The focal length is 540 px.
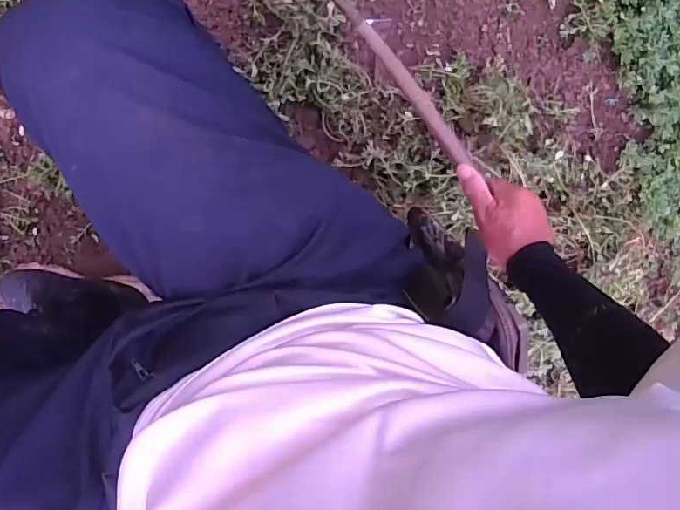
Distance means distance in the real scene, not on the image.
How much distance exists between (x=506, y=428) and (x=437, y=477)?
3.9 cm

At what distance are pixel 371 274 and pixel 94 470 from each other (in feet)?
0.978

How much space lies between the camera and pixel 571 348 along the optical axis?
449 mm

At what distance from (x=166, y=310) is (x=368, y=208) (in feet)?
0.591

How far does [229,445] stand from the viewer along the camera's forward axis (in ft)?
0.915

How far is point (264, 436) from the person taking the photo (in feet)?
0.906

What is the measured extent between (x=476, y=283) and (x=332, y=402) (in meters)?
0.169

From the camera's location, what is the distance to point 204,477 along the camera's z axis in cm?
27.4

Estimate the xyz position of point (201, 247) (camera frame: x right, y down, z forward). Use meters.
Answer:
(-0.097, -0.006, 0.370)

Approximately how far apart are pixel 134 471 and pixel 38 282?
0.494m

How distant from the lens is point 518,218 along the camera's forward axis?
54.0cm

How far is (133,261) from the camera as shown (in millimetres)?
390

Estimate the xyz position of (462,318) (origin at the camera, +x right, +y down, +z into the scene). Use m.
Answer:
(0.087, 0.044, 0.372)

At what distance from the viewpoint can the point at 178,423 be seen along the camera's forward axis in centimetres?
30.6

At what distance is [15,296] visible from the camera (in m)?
0.706

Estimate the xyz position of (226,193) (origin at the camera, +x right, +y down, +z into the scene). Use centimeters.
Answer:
(-7.4, -4.2, 34.8)

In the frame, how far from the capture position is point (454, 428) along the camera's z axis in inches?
9.22
